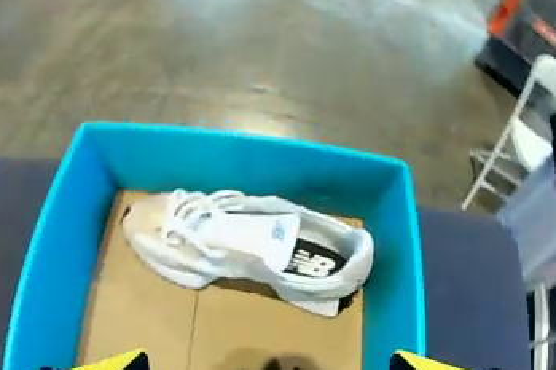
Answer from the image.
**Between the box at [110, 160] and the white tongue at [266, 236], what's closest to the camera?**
the white tongue

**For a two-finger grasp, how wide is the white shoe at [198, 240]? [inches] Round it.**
3 inches

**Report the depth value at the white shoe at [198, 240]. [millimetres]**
328 millimetres

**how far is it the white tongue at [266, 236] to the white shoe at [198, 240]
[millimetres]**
68 millimetres

